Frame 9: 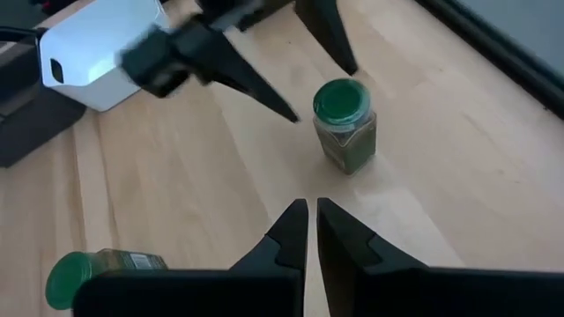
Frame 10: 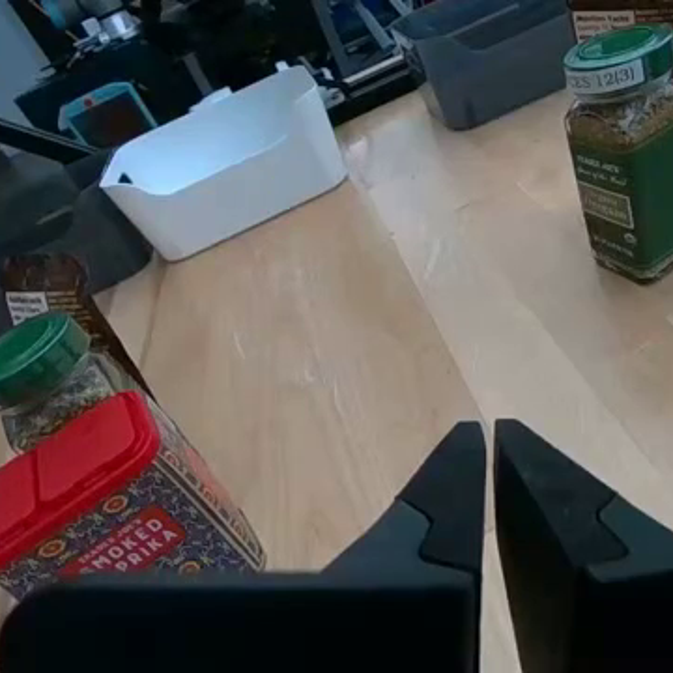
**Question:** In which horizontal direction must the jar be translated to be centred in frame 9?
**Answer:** right

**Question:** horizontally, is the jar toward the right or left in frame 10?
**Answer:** right

